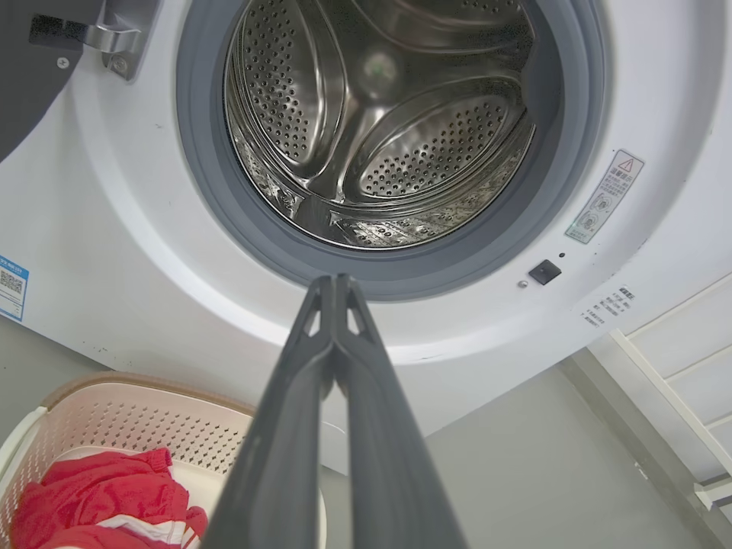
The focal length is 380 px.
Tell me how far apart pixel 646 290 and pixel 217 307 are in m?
0.44

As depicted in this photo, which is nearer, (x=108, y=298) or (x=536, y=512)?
(x=108, y=298)

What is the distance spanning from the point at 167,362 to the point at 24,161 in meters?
0.28

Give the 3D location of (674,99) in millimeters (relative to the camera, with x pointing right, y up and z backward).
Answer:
(229, 130, -281)

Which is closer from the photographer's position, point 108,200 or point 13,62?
point 13,62

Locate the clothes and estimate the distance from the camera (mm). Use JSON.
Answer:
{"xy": [101, 506], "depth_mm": 365}

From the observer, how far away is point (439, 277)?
1.294 ft

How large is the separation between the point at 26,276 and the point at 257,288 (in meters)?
0.27

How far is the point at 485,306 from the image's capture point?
0.41 metres

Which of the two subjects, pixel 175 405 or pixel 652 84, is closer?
pixel 652 84

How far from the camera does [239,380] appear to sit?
0.48m

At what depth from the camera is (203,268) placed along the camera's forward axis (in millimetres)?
404

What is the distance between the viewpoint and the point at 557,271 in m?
0.38

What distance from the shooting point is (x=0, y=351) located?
0.45 m

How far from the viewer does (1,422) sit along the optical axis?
40.6cm

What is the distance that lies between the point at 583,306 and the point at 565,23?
25.1cm

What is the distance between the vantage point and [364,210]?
0.78 m

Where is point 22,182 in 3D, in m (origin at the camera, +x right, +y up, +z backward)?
(-0.332, 0.089, -0.331)
